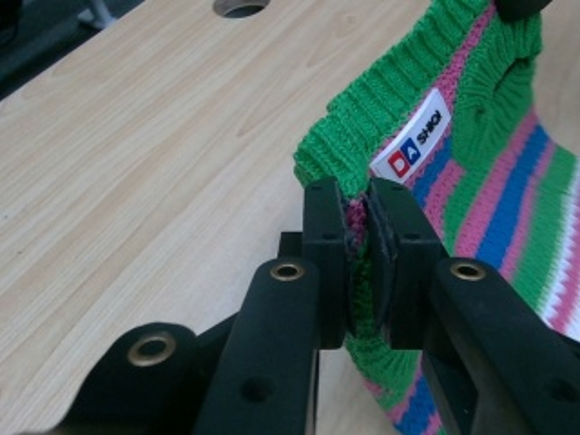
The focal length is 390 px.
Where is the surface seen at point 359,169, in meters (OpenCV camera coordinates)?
(0.020, -0.013, 0.108)

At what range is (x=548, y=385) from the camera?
47mm

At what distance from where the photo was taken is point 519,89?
0.189 metres

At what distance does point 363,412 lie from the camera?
15.6 cm

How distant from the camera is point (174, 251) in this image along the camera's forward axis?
212 mm

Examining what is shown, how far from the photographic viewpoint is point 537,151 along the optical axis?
202mm

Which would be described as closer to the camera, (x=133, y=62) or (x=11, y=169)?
(x=11, y=169)

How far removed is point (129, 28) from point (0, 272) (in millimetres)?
216

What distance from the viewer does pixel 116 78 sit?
0.298 meters

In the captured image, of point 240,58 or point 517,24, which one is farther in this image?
point 240,58

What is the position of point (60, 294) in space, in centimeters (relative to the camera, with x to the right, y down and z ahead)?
(-11.5, 3.9, 20.8)

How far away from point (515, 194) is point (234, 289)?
0.149 meters

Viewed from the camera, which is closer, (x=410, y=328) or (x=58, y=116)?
(x=410, y=328)

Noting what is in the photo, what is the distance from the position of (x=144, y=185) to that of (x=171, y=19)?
17.3 centimetres

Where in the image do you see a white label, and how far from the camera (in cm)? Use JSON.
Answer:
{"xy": [412, 142], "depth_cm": 12.8}

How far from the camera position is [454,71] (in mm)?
144

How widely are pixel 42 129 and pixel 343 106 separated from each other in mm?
246

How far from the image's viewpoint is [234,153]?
24.3cm
